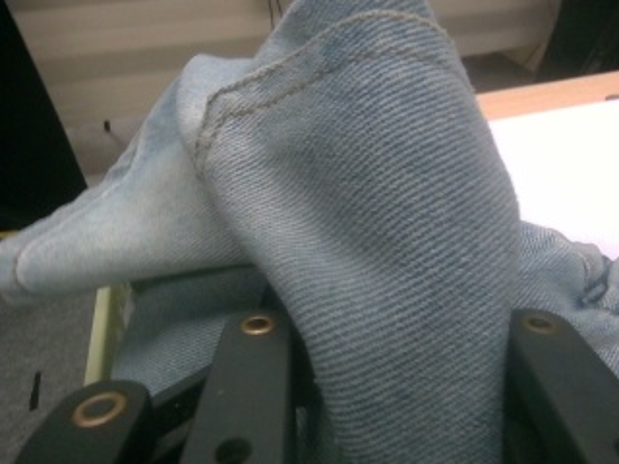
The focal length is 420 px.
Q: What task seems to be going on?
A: The gripper seems to be handling a piece of clothing, perhaps lifting or moving it.
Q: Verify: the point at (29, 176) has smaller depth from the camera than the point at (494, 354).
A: No
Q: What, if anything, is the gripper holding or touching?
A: Light blue denim fabric.
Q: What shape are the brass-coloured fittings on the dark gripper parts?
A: They are round rings.
